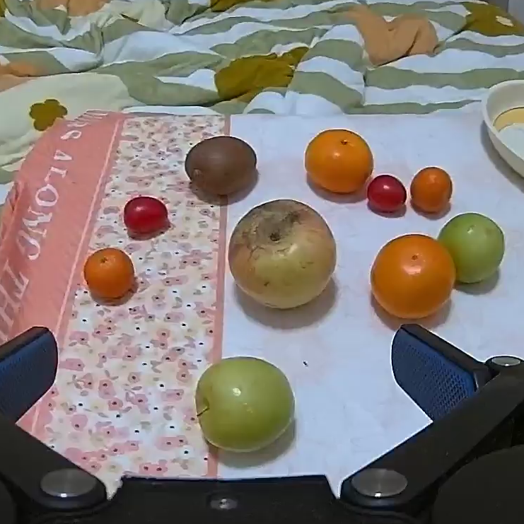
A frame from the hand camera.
(1) I'm wondering whether the brown kiwi is less wide than 10 centimetres.
Solution: yep
(2) Depth to the brown kiwi, please. In cm, please. Leave out the unit.
Solution: 43.3
(3) Can you estimate how far the brown kiwi at (222,163) is from the cherry tomato at (143,214) (cm)? Leave out the unit.
Solution: 7.7
(4) how far away is the cherry tomato at (143,214) from the camera in this shot
In cm, please. Leave out the unit.
Solution: 41.1
